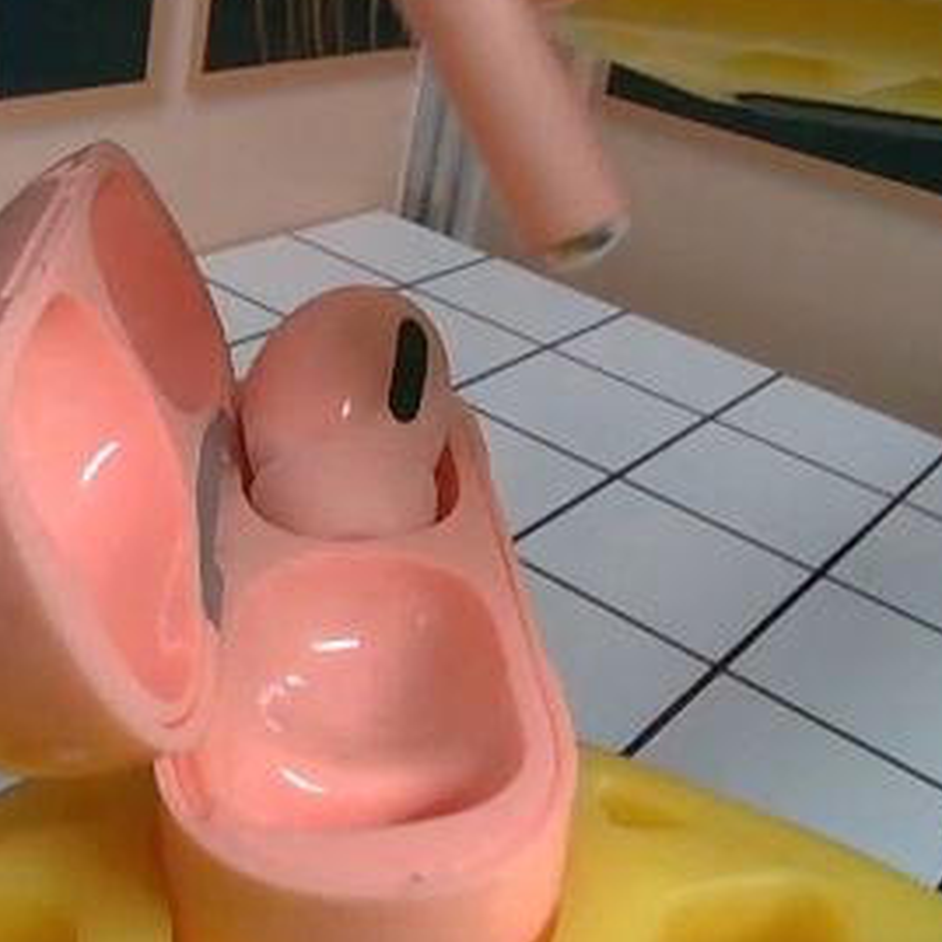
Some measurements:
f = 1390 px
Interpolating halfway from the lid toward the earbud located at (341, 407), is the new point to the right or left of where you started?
Right.
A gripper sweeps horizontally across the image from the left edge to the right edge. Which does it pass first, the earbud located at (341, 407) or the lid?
The lid.
